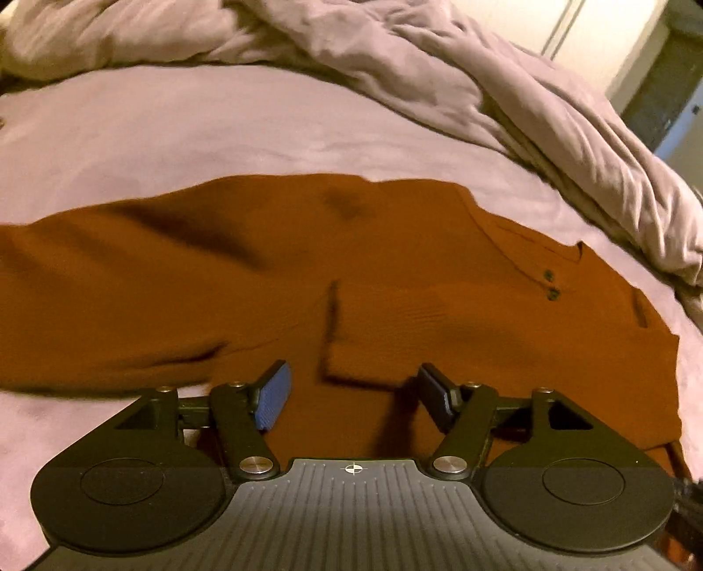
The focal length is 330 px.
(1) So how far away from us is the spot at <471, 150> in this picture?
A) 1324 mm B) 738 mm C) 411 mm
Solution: C
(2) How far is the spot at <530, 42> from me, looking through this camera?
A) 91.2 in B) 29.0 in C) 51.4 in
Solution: C
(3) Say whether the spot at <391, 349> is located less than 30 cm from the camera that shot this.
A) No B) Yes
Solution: B
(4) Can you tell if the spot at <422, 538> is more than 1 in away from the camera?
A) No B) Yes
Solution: B
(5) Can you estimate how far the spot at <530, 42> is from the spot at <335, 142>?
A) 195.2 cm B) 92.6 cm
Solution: A
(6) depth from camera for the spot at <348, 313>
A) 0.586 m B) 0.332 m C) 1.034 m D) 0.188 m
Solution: D
